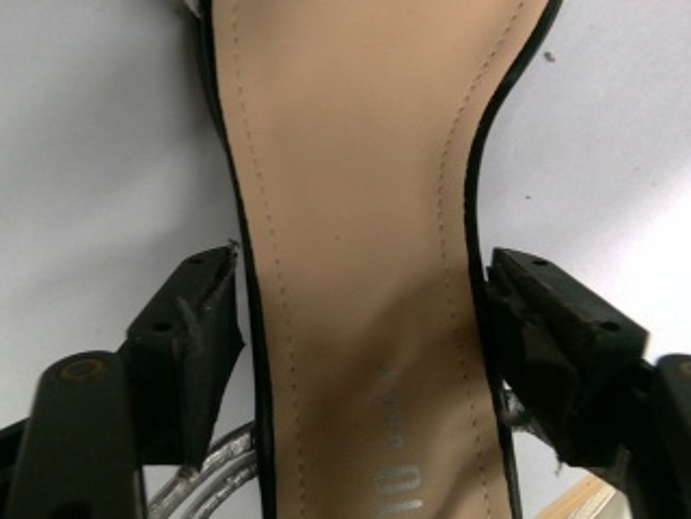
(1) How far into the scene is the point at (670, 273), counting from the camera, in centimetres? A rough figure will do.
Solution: around 15 centimetres
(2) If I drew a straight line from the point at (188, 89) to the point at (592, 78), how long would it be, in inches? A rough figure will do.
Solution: around 4 inches
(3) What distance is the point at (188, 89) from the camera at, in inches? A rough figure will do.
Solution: around 4 inches
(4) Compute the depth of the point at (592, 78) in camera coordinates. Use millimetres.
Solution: around 130 millimetres
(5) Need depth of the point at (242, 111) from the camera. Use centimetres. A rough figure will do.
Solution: around 9 centimetres
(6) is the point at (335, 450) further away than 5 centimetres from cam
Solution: yes
